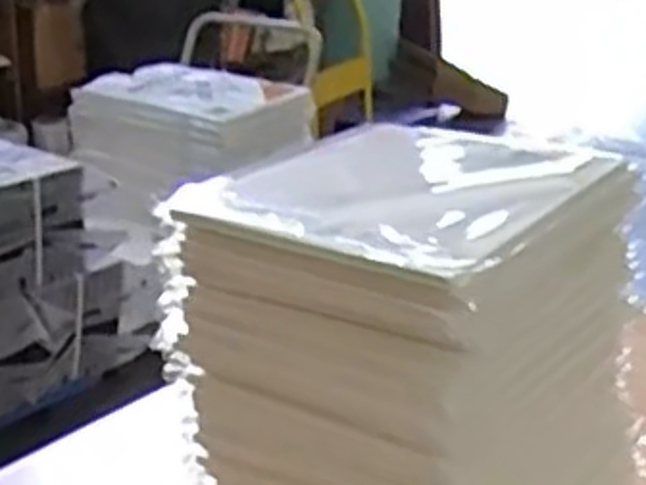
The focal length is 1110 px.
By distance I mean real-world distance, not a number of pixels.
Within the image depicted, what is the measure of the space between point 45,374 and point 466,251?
180.9 cm

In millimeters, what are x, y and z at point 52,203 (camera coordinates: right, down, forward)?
(-524, -76, 2132)

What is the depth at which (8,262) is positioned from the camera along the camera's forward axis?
6.955ft

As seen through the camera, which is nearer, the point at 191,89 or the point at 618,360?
the point at 618,360

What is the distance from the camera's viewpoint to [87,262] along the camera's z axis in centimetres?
227.8

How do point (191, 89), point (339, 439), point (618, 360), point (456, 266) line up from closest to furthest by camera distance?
point (456, 266) → point (339, 439) → point (618, 360) → point (191, 89)

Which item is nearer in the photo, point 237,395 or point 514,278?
point 514,278

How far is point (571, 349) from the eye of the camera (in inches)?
27.43

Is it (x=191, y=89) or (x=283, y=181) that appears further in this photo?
(x=191, y=89)

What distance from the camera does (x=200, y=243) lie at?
0.65 meters

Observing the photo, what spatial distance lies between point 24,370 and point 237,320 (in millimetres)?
1663

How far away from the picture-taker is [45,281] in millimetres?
2204

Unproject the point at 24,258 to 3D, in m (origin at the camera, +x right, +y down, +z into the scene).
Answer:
(-0.583, 0.032, 2.136)

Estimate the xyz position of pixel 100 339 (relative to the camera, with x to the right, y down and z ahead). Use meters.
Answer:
(-0.483, 0.211, 2.389)

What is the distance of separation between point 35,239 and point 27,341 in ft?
0.69

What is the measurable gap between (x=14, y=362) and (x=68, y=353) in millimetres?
118

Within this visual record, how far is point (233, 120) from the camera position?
2550mm

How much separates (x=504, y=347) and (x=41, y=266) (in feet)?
5.59

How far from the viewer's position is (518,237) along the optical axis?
601 millimetres

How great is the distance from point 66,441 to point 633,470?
52.2 centimetres

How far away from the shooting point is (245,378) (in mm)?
684

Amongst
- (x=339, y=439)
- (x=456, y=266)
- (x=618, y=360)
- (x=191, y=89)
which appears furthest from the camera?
(x=191, y=89)

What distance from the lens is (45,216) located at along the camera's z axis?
7.023 feet
